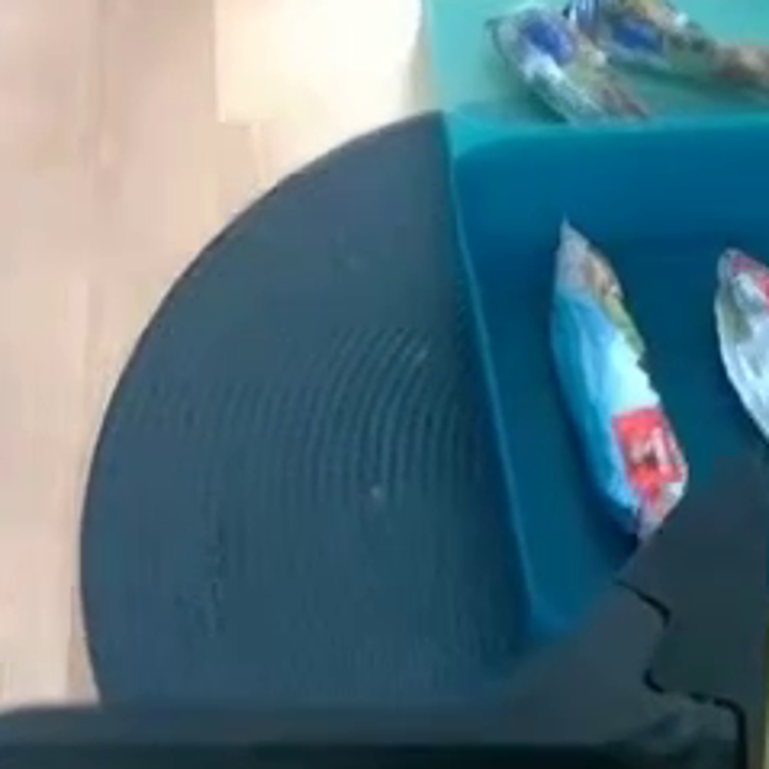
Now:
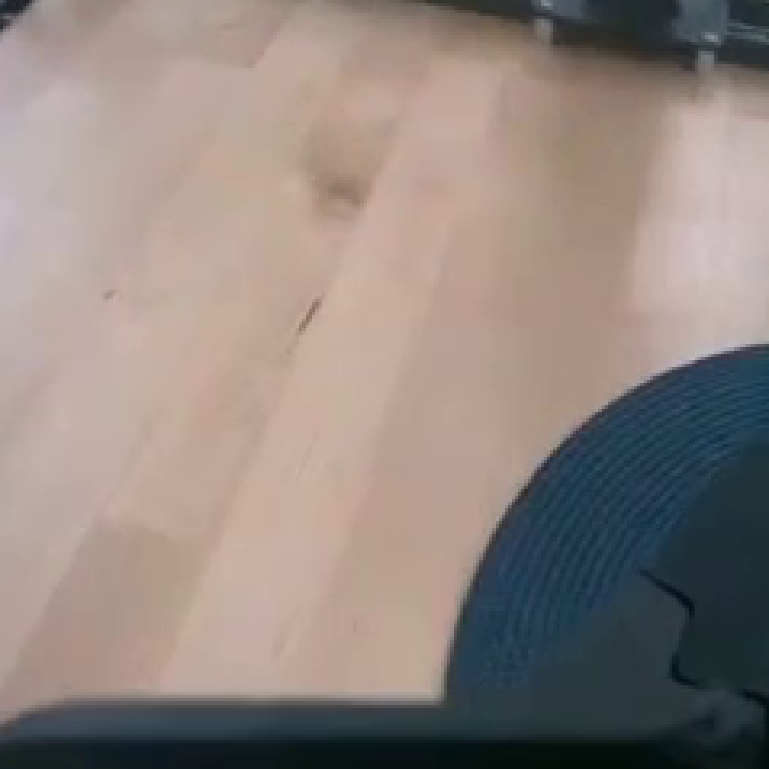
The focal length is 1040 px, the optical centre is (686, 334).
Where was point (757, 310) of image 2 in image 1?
[375, 87]
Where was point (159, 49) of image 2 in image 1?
out of view
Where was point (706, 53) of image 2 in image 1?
out of view
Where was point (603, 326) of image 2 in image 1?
[194, 147]
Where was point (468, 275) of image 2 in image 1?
[6, 124]
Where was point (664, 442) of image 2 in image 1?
[292, 259]
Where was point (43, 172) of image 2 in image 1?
out of view
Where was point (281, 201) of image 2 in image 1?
out of view
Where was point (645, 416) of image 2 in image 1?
[264, 236]
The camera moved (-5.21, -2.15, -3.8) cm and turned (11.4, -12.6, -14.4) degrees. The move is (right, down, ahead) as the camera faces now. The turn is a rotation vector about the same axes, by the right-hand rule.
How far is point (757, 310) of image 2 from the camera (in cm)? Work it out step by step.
Match in image 1: (375, 87)
Lens distortion: small
Corrected for the turn = (375, 87) rotated by (-11.4, 12.6, 14.4) degrees = (657, 265)
Disparity in x = 657 - 757 = -100 px
Pixels from centre = 657 - 686 = -29 px
Depth = (focal length * move right - pixels from centre * move ahead) / disparity = (1040 * (-5.21) - (-29) * (-3.8)) / (-100) = (-5418.4 - 110.2) / (-100) = -5528.6 / (-100) = 55.3 cm
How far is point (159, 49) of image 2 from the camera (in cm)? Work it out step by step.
Match in image 1: out of view, so can't triangulate
Depth ~ 61.7 cm
